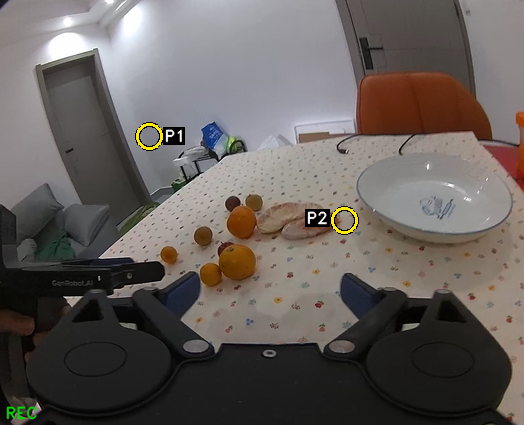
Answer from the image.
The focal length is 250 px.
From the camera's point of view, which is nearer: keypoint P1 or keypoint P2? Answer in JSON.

{"estimate": "keypoint P2"}

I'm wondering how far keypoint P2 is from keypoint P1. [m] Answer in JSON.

{"estimate_m": 2.73}

